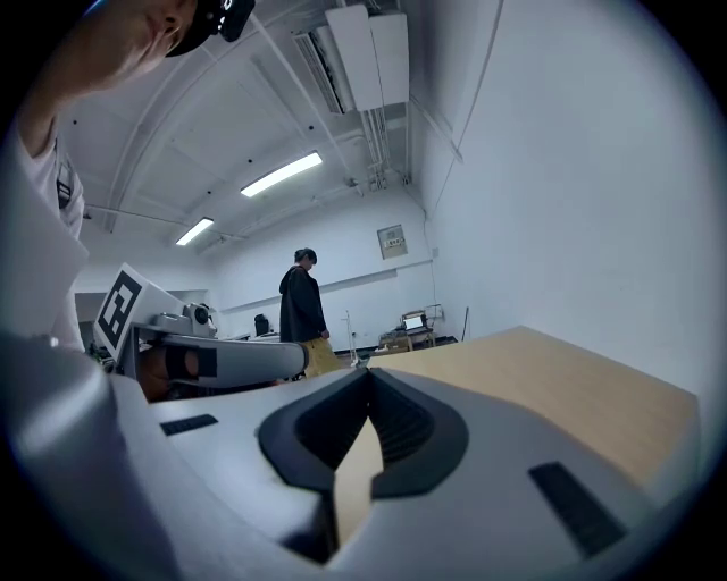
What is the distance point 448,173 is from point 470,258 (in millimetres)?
882

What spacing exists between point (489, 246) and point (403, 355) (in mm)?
1031

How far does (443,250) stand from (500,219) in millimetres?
1483

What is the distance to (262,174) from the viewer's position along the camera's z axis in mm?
2259

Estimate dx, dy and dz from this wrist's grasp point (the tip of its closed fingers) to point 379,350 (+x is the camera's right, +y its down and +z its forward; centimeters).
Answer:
(21.3, 106.0, 282.1)

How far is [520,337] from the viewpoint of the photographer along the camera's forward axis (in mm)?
738

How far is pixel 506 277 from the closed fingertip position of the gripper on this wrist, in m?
1.326

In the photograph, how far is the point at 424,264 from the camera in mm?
2952

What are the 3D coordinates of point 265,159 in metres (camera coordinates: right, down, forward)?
(-1.566, -1.948, 2.010)

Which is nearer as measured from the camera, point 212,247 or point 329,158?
point 329,158

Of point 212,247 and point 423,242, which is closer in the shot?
point 423,242

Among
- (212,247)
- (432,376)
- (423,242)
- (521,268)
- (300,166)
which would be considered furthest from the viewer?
(212,247)

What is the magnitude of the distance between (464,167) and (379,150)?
1505 millimetres

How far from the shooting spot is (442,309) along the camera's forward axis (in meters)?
2.923

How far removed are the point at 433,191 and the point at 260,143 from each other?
250.3cm

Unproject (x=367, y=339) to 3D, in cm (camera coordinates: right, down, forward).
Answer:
(-1.7, 104.7, 332.6)

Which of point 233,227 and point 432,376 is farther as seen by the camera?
point 233,227

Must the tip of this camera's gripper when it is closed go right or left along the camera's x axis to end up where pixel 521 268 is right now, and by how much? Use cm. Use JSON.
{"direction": "right", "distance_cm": 91.5}

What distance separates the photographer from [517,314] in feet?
3.062

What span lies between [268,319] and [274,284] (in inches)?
35.41

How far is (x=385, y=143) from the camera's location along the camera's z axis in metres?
1.956

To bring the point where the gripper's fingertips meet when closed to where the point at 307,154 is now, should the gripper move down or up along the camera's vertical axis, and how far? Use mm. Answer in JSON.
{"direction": "up", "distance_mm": 1585}

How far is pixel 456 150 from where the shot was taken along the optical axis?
109.0 cm

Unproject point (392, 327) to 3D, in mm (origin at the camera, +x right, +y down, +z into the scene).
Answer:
(462, 768, 3214)

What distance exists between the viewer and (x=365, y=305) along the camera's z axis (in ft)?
10.801

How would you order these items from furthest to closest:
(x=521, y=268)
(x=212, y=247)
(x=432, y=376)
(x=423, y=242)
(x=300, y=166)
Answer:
1. (x=212, y=247)
2. (x=423, y=242)
3. (x=300, y=166)
4. (x=521, y=268)
5. (x=432, y=376)

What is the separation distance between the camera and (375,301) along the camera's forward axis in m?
3.248
